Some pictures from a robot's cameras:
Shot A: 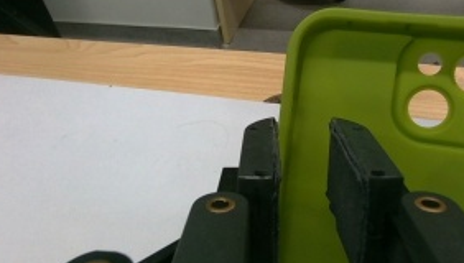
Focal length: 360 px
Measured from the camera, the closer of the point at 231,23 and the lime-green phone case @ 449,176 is the lime-green phone case @ 449,176.
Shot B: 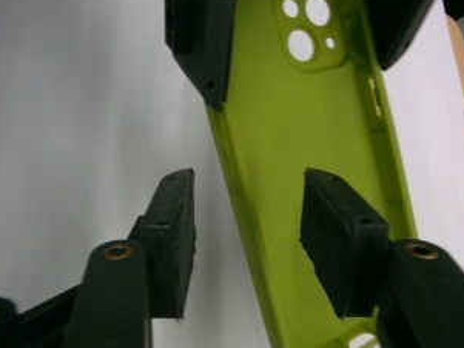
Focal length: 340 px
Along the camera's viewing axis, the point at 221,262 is 0.19 meters out.
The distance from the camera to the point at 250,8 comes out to 0.13 meters.
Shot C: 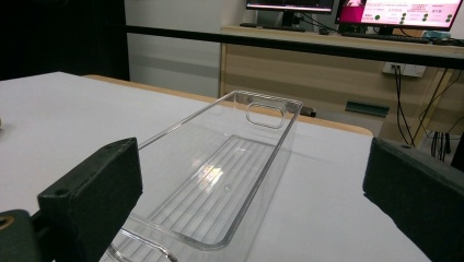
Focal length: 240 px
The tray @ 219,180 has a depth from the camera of 0.27 meters.
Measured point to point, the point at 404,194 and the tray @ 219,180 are 0.21 meters apart.
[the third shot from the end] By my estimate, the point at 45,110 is 0.30 meters from the camera.
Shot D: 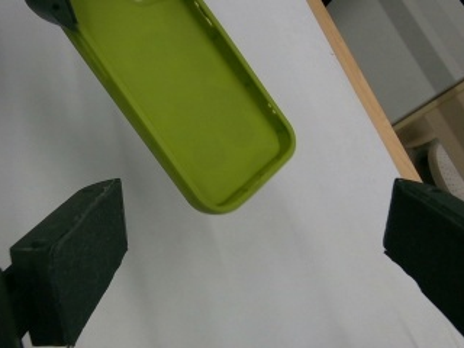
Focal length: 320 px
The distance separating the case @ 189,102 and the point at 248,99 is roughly 0.04 meters.
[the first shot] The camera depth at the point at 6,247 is 0.21 meters.
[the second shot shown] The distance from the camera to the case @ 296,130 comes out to 0.13 meters.
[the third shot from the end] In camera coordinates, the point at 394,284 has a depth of 0.07 meters.
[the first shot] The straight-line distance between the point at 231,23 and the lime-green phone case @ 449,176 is 1.49 meters.
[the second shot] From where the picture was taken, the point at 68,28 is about 0.18 meters away.
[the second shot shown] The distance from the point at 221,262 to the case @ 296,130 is 0.09 meters.
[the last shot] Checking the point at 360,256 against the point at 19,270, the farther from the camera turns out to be the point at 360,256.
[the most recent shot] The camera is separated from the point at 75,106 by 0.22 meters.
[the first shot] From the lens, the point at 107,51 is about 0.40 meters away.
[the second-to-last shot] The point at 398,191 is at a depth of 0.08 meters.
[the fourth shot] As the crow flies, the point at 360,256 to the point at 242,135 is 0.20 meters.
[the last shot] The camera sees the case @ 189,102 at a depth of 0.17 meters.
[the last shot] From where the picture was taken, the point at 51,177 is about 0.19 meters away.
